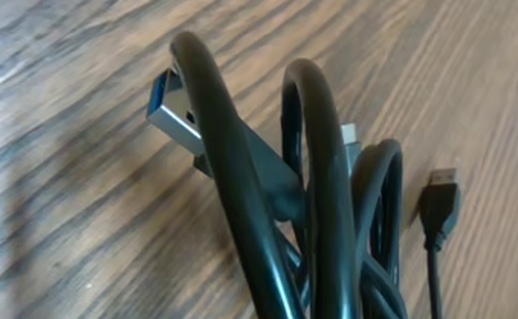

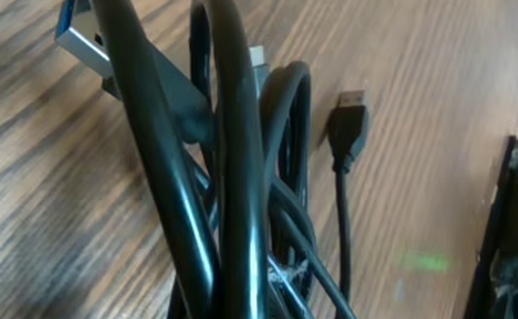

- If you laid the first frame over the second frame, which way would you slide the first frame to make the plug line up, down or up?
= up
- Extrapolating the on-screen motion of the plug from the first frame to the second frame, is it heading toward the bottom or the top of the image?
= the top
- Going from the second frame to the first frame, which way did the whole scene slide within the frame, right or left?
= right
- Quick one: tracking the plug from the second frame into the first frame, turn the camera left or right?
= right
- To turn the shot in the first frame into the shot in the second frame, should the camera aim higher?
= no
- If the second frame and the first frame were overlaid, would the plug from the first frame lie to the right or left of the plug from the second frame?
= right
